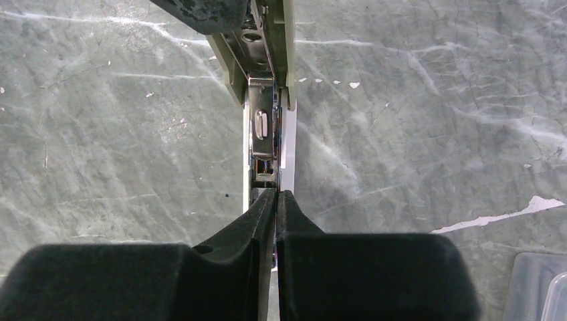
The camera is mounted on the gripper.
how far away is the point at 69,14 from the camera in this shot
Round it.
Maybe 7 in.
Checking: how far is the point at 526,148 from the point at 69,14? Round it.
I'd say 11 in.
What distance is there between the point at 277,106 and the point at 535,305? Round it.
Straight line: 8 in.
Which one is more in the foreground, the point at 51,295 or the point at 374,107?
The point at 51,295.
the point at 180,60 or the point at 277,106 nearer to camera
The nearer one is the point at 277,106.
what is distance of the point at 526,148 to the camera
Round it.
The depth is 7 in.
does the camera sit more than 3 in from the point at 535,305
yes
